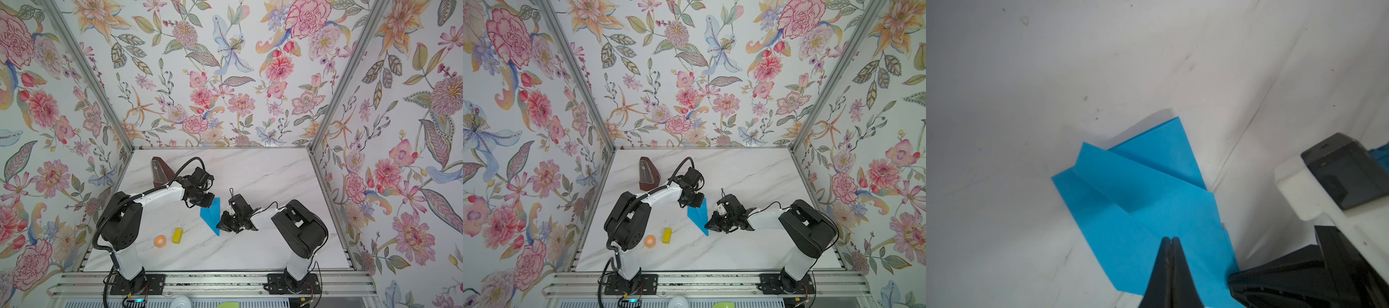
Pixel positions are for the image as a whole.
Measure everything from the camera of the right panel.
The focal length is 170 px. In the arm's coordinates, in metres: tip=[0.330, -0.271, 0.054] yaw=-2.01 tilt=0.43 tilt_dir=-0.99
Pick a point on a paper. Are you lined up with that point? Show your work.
Paper: at (1139, 203)
Going straight down, the gripper lands at: (1155, 214)
Error right in the picture: about -0.013 m
Error up in the picture: about 0.011 m
Picture right, in the arm's axes = (cos(yaw), sin(yaw)) = (cos(-2.01), sin(-2.01)) = (-0.425, -0.905)
Picture up, in the arm's axes = (-sin(yaw), cos(yaw)) = (0.905, -0.425)
Move = error right * picture right + error up * picture up = -0.013 * (-0.425, -0.905) + 0.011 * (0.905, -0.425) = (0.015, 0.007) m
Goal = tip + move = (0.330, -0.271) + (0.015, 0.007) = (0.345, -0.264) m
Distance to move = sqrt(0.015^2 + 0.007^2) = 0.017 m
Lined up (within 0.02 m)? 0.017 < 0.02, so yes
